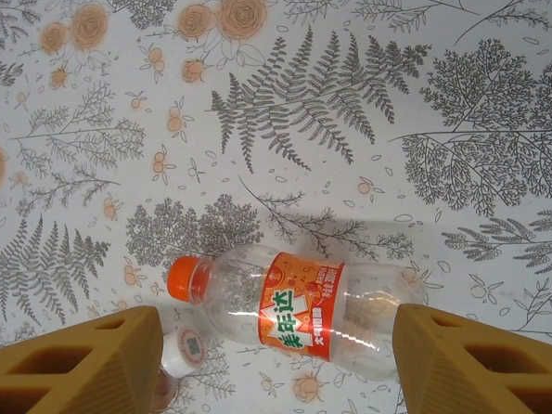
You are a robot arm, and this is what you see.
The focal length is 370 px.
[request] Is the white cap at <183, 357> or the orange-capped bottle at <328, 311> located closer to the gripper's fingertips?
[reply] the orange-capped bottle
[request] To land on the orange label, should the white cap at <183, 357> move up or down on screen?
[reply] up
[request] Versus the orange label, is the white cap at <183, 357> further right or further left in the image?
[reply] left
